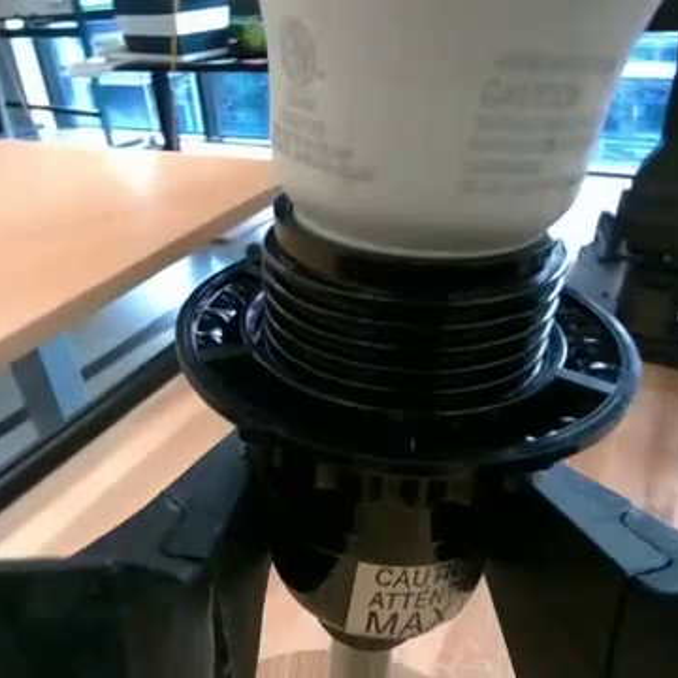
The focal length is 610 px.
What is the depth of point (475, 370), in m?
0.07
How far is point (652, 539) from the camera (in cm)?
6.4
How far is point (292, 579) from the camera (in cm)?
8.8
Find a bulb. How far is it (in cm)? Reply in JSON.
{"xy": [441, 96], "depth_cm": 5.9}
